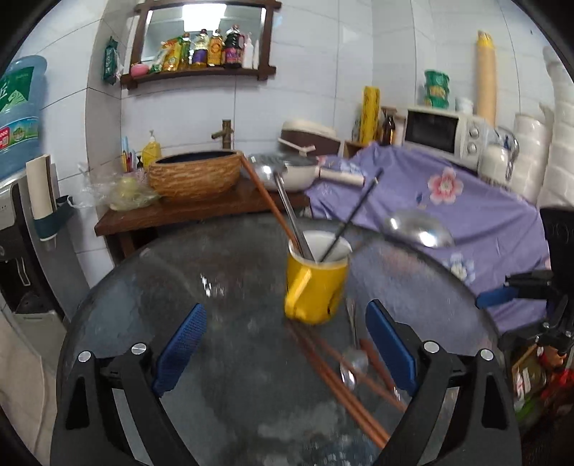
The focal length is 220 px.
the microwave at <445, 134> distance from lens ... 71.8 cm
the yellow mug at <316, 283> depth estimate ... 25.9 cm
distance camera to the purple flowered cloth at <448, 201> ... 67.4 cm
